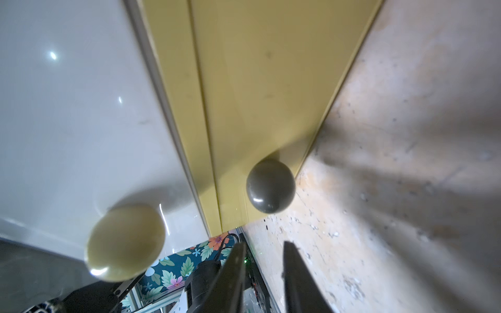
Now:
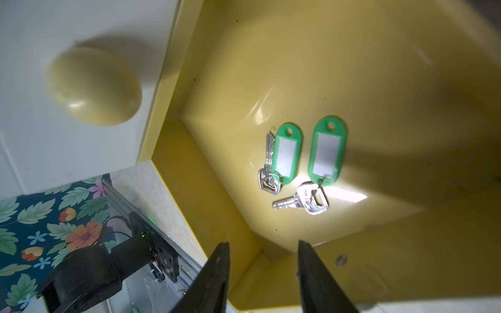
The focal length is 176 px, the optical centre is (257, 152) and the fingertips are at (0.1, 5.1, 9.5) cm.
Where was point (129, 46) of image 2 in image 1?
[151, 192]
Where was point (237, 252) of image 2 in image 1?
out of view
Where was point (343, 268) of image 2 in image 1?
out of view
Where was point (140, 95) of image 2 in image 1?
[163, 227]
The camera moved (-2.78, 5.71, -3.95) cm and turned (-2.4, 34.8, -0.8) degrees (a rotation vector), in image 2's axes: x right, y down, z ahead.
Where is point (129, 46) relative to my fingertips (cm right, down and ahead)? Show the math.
Same point in image 1: (151, 192)
Lens distortion: small
Without the rotation = (151, 192) rotated by (2.4, -34.8, 0.8) degrees = (-132, 219)
Parallax in x = -132 - 129 = -261 px
Pixels from centre = -132 - 257 = -389 px
Depth = (focal length * move right - pixels from centre * move ahead) / parallax = (176 * (-2.78) - (-389) * (-3.95)) / (-261) = (-489.28 - 1536.55) / (-261) = -2025.83 / (-261) = 7.8 cm
Right of the camera ≈ -5.7 cm
Down from the camera ≈ -4.4 cm
From the fingertips = (right, down, depth) - fingertips = (-5.7, -4.4, 7.8) - (0.1, 5.1, 9.5) = (-5.8, -9.5, -1.7) cm
Between the fingers? no
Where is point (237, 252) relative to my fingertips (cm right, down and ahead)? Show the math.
Same point in image 1: out of view, so can't triangulate
Depth by eye ≈ 16.7 cm
Right of the camera ≈ -2.0 cm
Down from the camera ≈ 8.9 cm
From the fingertips = (right, down, depth) - fingertips = (-2.0, 8.9, 16.7) - (0.1, 5.1, 9.5) = (-2.1, 3.8, 7.2) cm
Between the fingers? no
